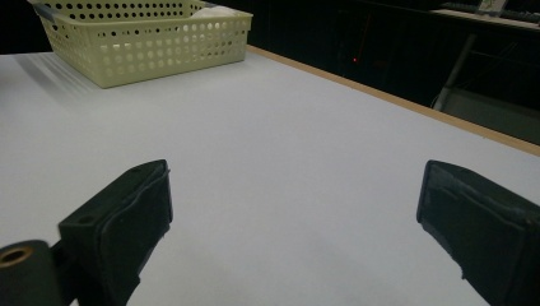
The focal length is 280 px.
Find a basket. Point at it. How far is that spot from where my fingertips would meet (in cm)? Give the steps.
Where the fingertips would meet: at (291, 169), depth ≈ 11.2 cm
Basket: at (143, 40), depth ≈ 37.6 cm
Forward = object depth - fingertip depth = 37.6 - 11.2 = 26.4 cm
Right of the fingertips ≈ -18.1 cm
Down from the fingertips ≈ -16.1 cm
Straight-line distance = sqrt(forward^2 + right^2 + down^2) = sqrt(26.4^2 + (-18.1)^2 + (-16.1)^2) = 35.8 cm
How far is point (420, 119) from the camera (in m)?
0.39
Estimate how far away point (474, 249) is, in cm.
7.1
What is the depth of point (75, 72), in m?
0.41
